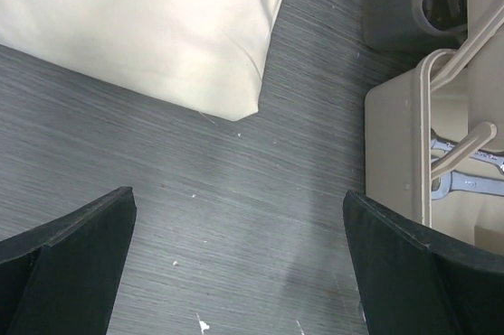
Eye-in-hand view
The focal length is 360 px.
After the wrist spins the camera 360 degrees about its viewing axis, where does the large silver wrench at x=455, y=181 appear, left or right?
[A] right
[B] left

[A] right

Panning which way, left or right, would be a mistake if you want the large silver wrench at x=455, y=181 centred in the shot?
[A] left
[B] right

[A] left

